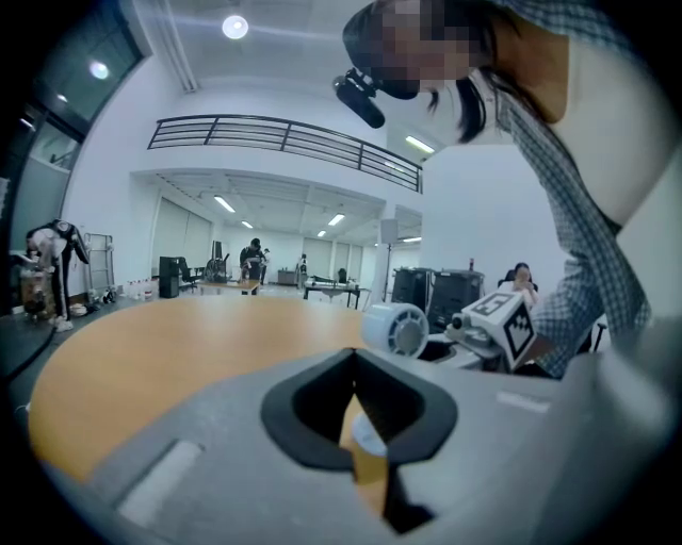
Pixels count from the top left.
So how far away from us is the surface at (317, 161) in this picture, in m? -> Approximately 2.106 m
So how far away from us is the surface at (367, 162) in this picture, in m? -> Approximately 2.562 m
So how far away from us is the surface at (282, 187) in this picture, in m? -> Approximately 2.805 m
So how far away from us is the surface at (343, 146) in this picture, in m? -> Approximately 2.391 m
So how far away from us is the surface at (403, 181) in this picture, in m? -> Approximately 2.852 m
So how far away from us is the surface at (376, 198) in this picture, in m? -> Approximately 2.490 m
